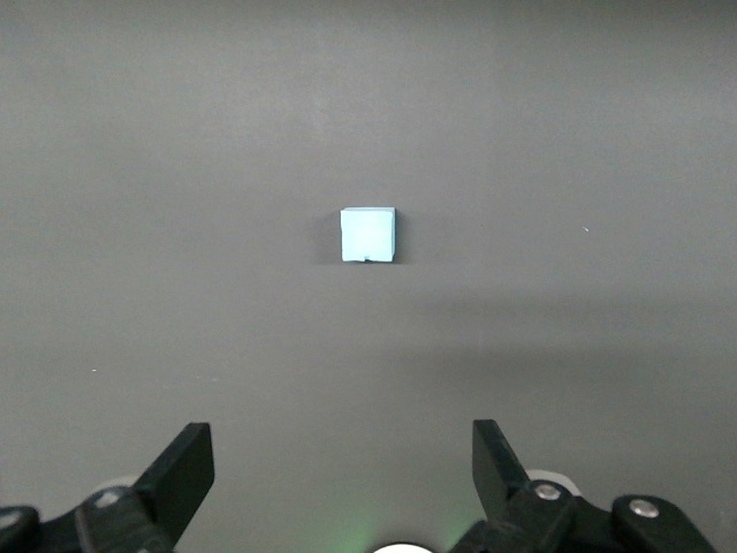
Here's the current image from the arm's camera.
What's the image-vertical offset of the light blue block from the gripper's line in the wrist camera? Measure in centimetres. up by 9.3 centimetres
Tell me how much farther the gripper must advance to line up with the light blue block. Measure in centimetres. 36.6 centimetres
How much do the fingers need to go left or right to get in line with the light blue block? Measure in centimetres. right by 0.3 centimetres
